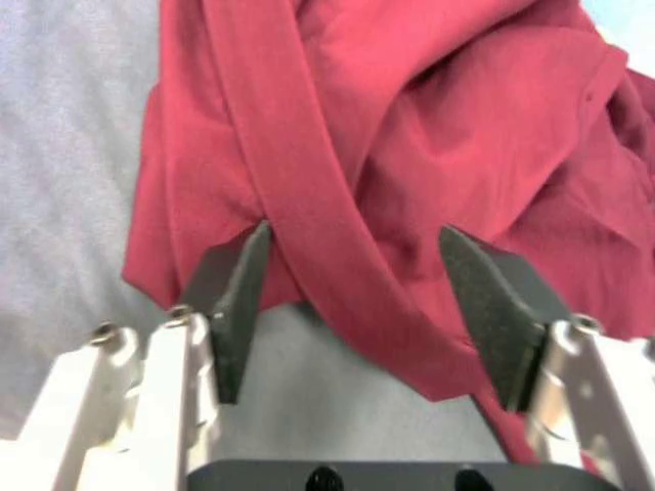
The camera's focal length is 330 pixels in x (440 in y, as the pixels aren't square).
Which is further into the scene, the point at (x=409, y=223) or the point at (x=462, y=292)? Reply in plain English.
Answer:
Comparing the point at (x=462, y=292) and the point at (x=409, y=223), the more distant object is the point at (x=409, y=223).
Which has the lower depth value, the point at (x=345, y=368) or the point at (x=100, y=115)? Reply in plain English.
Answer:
For the point at (x=345, y=368) versus the point at (x=100, y=115), closer to the camera is the point at (x=100, y=115).
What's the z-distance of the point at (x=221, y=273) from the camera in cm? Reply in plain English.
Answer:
The point at (x=221, y=273) lies at roughly 10.0 centimeters from the camera.
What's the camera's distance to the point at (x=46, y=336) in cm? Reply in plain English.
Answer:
The point at (x=46, y=336) lies at roughly 11.8 centimeters from the camera.
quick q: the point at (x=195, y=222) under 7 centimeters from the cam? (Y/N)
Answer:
N
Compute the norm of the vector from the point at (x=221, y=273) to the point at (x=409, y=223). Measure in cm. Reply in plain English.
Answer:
The actual distance between the point at (x=221, y=273) and the point at (x=409, y=223) is close to 8.7 centimeters.
